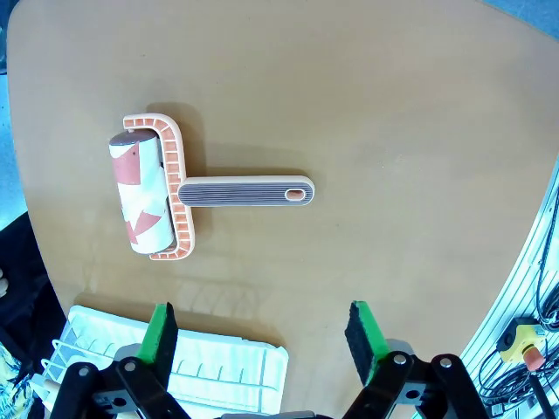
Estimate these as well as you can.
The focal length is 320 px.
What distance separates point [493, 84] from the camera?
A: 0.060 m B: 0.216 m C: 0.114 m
B
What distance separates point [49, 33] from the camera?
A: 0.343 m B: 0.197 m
B
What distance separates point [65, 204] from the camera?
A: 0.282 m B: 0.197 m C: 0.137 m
A
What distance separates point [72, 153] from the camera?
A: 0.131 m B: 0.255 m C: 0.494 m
B
